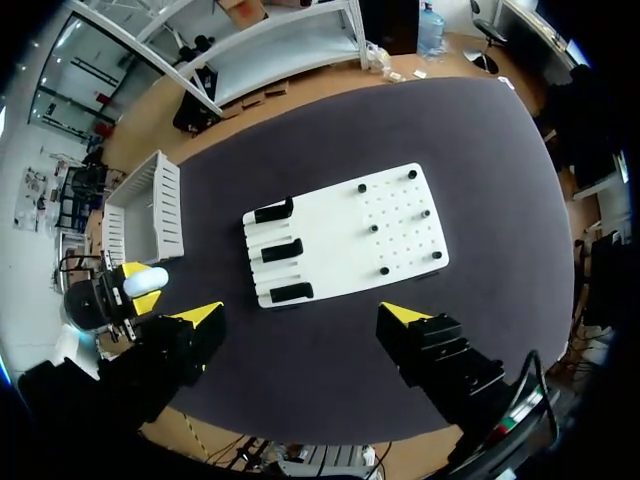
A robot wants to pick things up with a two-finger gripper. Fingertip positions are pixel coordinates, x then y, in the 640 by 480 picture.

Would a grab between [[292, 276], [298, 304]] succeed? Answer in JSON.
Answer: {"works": true}

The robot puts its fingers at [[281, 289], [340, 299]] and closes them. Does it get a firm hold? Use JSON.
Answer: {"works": false, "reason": "finger_hits_object"}

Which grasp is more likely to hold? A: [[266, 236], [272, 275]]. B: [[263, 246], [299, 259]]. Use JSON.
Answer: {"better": "A", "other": "finger_hits_object"}

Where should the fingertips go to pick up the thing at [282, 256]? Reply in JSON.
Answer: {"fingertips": [[283, 238], [289, 265]]}

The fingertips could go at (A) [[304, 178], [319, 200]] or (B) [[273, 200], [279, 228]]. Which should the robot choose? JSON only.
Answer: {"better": "B", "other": "misses"}

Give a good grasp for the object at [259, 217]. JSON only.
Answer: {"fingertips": [[276, 201], [281, 226]]}

